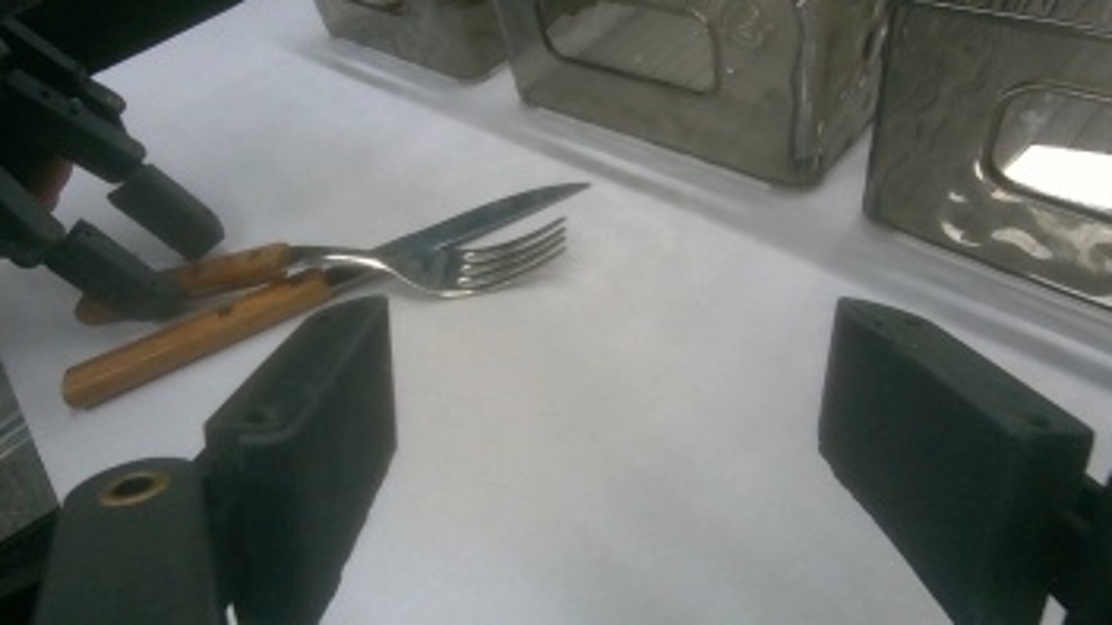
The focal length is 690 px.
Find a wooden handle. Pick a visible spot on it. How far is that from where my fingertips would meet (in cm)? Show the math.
Where the fingertips would meet: pixel (600, 334), depth ~ 11.2 cm
Wooden handle: pixel (112, 374), depth ~ 23.7 cm
Ahead = object depth - fingertip depth = 23.7 - 11.2 = 12.5 cm
Right of the fingertips ~ -16.0 cm
Down from the fingertips ~ 2.1 cm
Distance = sqrt(ahead**2 + right**2 + down**2) = sqrt(12.5**2 + (-16.0)**2 + 2.1**2) = 20.4 cm
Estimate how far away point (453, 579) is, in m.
0.17
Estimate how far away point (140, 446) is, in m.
0.22
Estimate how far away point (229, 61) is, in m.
0.44
